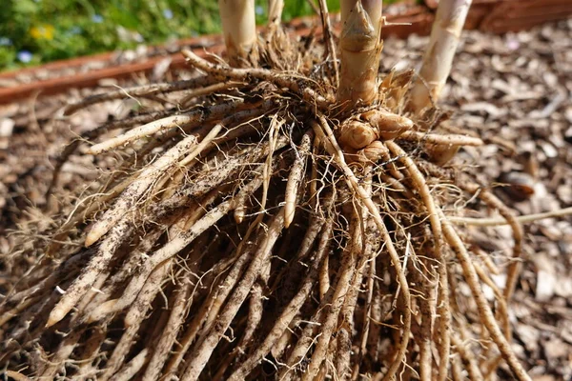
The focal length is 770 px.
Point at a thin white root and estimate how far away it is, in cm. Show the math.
Pixel: (296, 179)
Edge pixels: (284, 227), (310, 130)
Apparent size = sqrt((310 - 284)^2 + (227 - 130)^2) = 100 px
Real size ≈ 5.5 cm
Depth = focal length * real size / apparent size = 770 * 5.5 / 100 = 42.4 cm
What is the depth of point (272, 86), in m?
0.464
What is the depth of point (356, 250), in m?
0.434
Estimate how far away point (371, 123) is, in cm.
43.7
